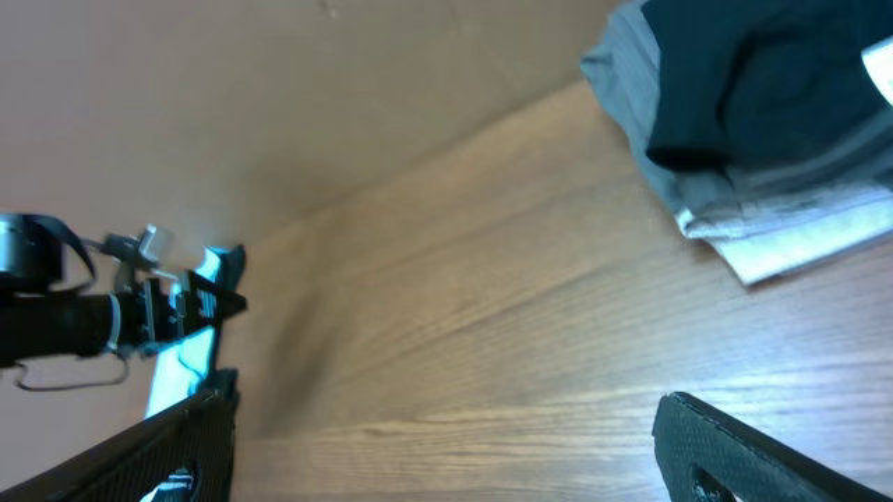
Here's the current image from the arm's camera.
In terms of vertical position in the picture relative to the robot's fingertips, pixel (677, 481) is further down.
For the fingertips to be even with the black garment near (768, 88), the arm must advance 22.8 centimetres.
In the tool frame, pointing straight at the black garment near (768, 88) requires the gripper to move up.
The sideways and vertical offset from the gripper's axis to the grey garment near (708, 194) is 19.1 centimetres to the right and 2.8 centimetres down.
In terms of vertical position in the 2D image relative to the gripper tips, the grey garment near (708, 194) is further up.
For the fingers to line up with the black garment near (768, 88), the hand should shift 20.3 centimetres to the right.
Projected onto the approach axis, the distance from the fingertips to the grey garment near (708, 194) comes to 24.3 centimetres.
